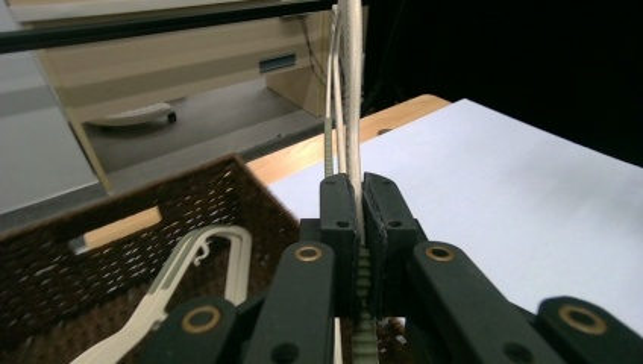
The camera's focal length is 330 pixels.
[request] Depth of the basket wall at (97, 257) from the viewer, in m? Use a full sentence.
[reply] The estimated depth of the basket wall at (97, 257) from the camera is 0.318m.
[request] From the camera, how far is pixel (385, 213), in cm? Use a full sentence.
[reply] Relative to the camera, pixel (385, 213) sits at a depth of 8.5cm.
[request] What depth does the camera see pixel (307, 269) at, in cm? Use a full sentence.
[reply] Pixel (307, 269) has a depth from the camera of 6.7cm.
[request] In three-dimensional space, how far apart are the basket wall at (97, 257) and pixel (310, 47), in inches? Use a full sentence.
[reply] The segment joining the basket wall at (97, 257) and pixel (310, 47) has a length of 62.3in.
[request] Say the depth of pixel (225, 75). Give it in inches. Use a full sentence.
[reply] The z-distance from the camera to pixel (225, 75) is 59.7in.
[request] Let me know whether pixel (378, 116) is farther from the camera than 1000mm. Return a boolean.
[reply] false
